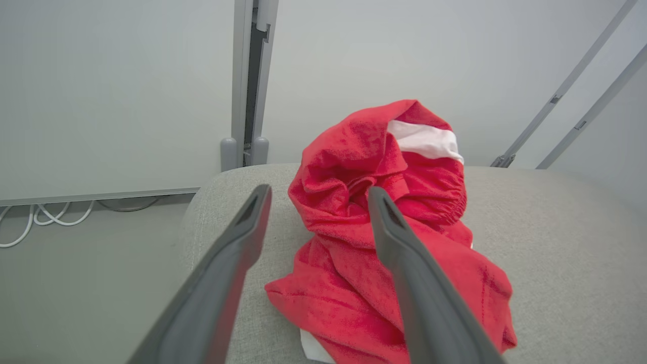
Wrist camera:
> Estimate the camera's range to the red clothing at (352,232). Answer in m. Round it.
about 0.17 m
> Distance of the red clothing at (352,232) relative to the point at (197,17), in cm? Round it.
about 48 cm
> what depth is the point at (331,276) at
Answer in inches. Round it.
about 7 in
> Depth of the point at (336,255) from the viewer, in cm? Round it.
about 18 cm
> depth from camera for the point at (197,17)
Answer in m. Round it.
about 0.42 m
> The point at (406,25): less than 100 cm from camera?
yes
